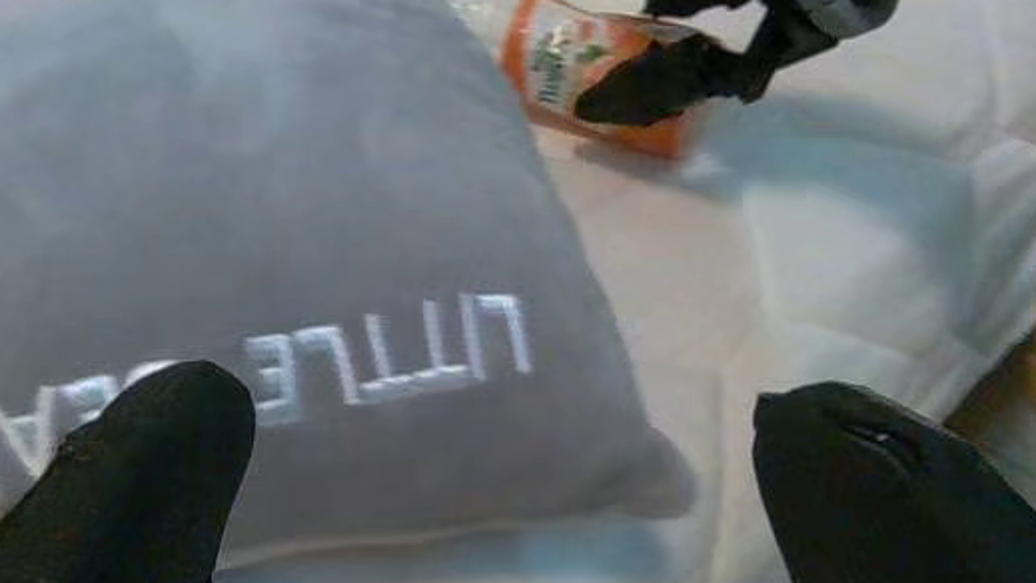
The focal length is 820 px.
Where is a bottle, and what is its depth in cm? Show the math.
Position in the image: (553, 46)
Opposite edges: (546, 123), (579, 8)
Apparent size = √((579 − 546)² + (123 − 8)²) = 120 px
Real size ≈ 5.2 cm
Distance = focal length × real size ÷ apparent size = 820 × 5.2 ÷ 120 = 35.5 cm
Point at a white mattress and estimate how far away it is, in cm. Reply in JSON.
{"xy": [847, 230], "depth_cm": 36.1}
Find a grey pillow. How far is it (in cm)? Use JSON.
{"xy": [248, 156], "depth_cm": 21.8}
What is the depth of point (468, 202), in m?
0.232
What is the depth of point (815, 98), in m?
0.396
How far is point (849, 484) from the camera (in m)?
0.081
